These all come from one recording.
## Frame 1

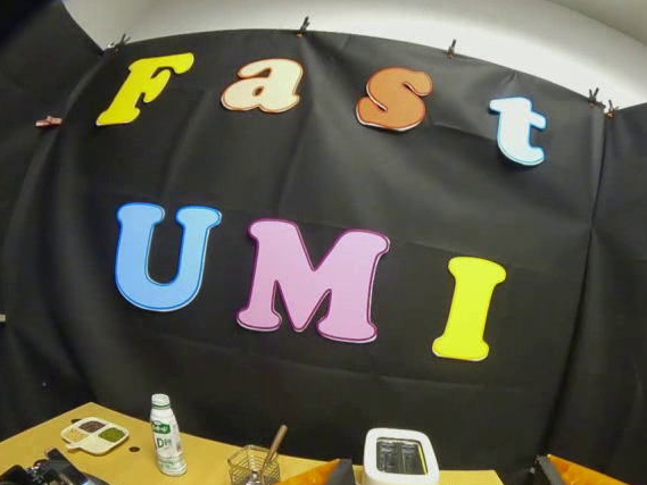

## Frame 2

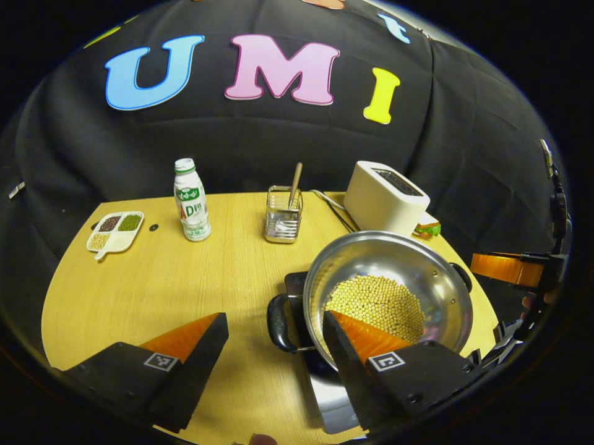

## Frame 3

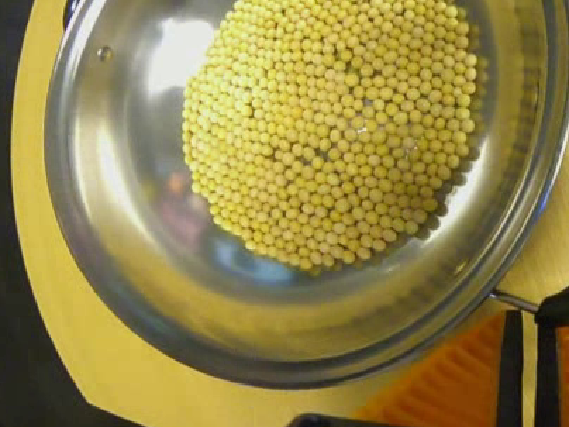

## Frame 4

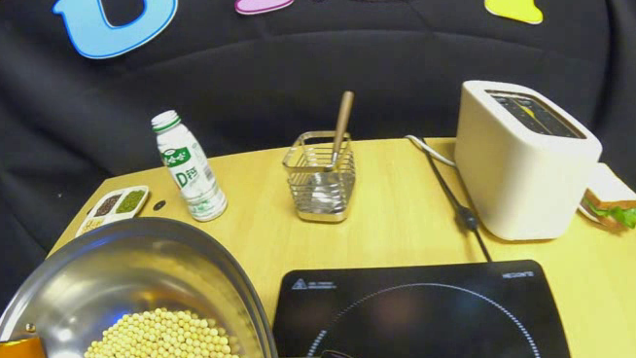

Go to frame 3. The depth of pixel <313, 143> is 22.7 cm.
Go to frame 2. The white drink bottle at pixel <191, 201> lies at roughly 34.8 cm from the camera.
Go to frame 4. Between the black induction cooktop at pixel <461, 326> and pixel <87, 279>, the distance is 32.7 cm.
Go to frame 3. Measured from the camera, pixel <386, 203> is 20.7 cm away.
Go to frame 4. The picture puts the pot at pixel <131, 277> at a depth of 20.6 cm.
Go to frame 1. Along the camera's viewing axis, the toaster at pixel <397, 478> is 43.7 cm out.
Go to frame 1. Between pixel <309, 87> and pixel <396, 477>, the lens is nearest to pixel <396, 477>.
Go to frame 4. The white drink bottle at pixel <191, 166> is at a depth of 43.7 cm.
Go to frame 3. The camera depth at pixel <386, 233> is 20.7 cm.
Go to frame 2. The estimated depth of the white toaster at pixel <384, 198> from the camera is 40.4 cm.
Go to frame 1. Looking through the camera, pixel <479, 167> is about 98.0 cm away.
